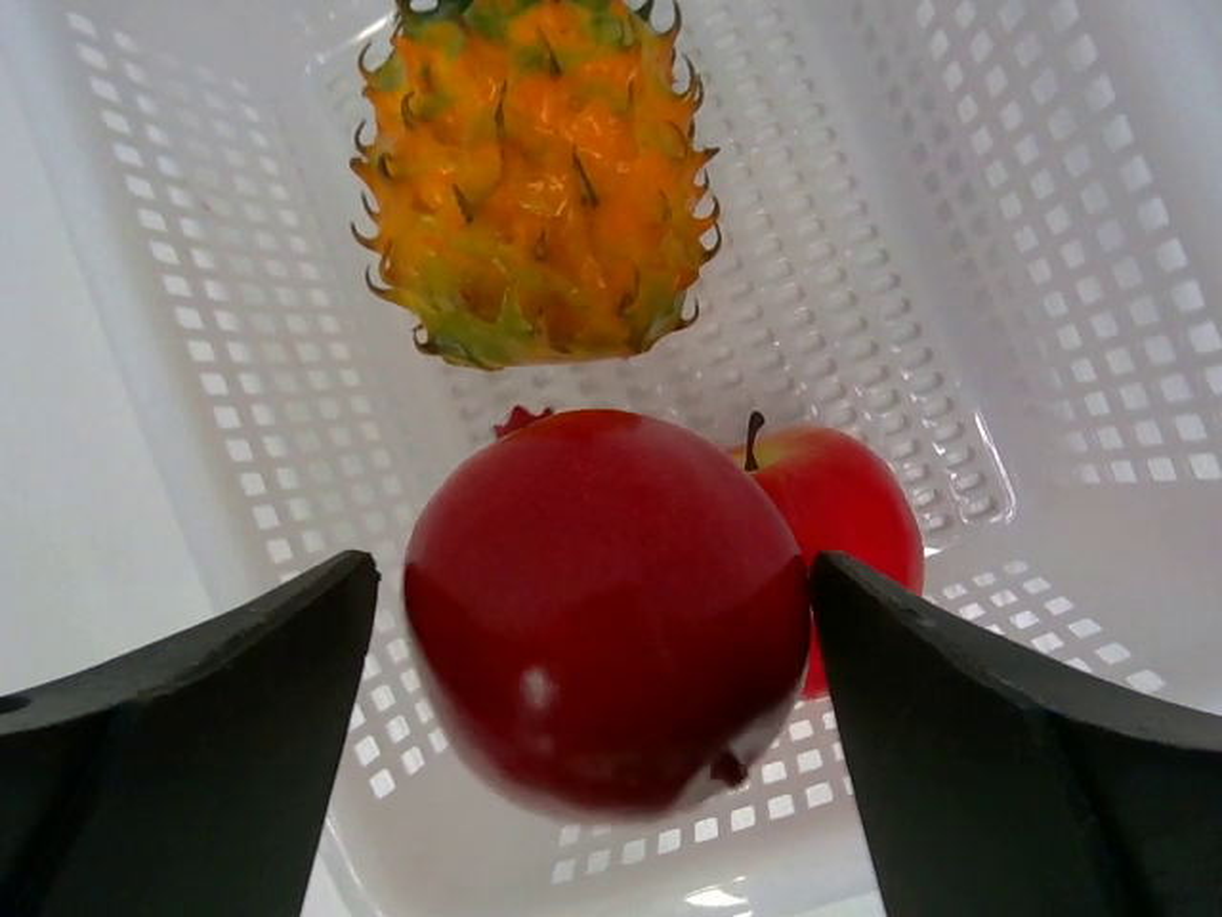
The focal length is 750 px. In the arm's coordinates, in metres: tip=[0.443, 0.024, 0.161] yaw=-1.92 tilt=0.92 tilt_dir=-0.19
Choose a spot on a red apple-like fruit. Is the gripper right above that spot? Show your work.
Red apple-like fruit: pixel (848, 507)
Going straight down, the gripper lands at: (592, 566)
Offset right in the picture ≈ 0.058 m
Offset up in the picture ≈ 0.010 m
Picture right, in the arm's axes = (cos(yaw), sin(yaw)) = (cos(-1.92), sin(-1.92)) = (-0.342, -0.940)
Picture up, in the arm's axes = (-sin(yaw), cos(yaw)) = (0.940, -0.342)
Move = offset right * picture right + offset up * picture up = 0.058 * (-0.342, -0.940) + 0.010 * (0.940, -0.342) = (-0.010, -0.058) m
New position = tip + move = (0.443, 0.024) + (-0.010, -0.058) = (0.433, -0.034) m
Distance to move = sqrt((-0.010)^2 + (-0.058)^2) = 0.059 m
Lined up (within 0.02 m)? 0.059 >= 0.02, so no
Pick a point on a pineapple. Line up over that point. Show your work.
Pineapple: pixel (535, 182)
Going straight down, the gripper lands at: (592, 566)
Offset right in the picture ≈ -0.020 m
Offset up in the picture ≈ 0.090 m
Picture right, in the arm's axes = (cos(yaw), sin(yaw)) = (cos(-1.92), sin(-1.92)) = (-0.342, -0.940)
Picture up, in the arm's axes = (-sin(yaw), cos(yaw)) = (0.940, -0.342)
Move = offset right * picture right + offset up * picture up = -0.020 * (-0.342, -0.940) + 0.090 * (0.940, -0.342) = (0.091, -0.012) m
New position = tip + move = (0.443, 0.024) + (0.091, -0.012) = (0.534, 0.012) m
Distance to move = sqrt(0.091^2 + (-0.012)^2) = 0.092 m
Lined up before moving (within 0.02 m)? 0.092 >= 0.02, so no
